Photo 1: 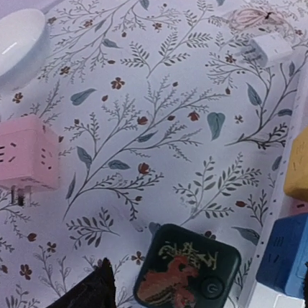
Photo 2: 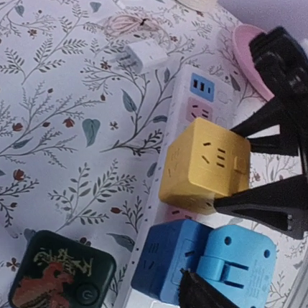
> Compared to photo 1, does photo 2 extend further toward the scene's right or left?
right
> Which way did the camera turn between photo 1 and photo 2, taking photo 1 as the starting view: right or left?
right
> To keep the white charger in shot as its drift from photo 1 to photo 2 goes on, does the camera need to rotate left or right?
left
